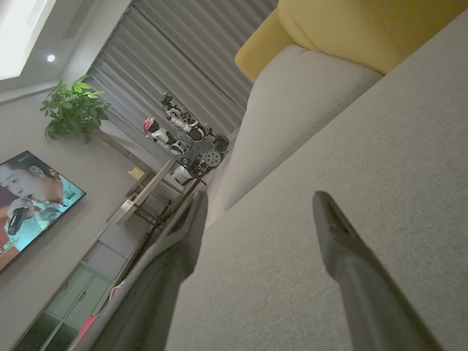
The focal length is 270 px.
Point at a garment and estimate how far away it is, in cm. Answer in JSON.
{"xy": [38, 222], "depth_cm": 231.2}
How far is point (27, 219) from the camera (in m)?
2.26
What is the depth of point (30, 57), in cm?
295.5
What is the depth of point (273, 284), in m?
0.28
